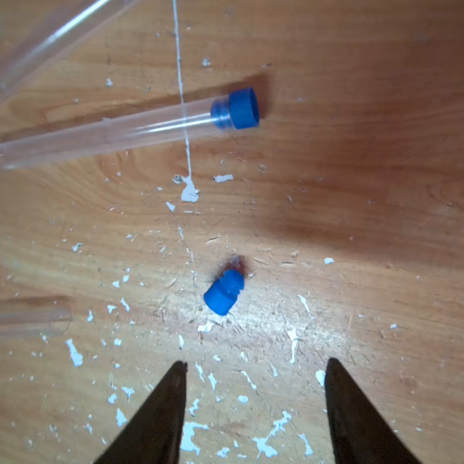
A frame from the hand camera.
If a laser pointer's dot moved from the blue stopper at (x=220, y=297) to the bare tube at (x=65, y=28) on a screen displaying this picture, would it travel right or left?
left
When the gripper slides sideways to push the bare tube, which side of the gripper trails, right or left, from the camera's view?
right
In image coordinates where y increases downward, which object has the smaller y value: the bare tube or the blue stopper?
the bare tube
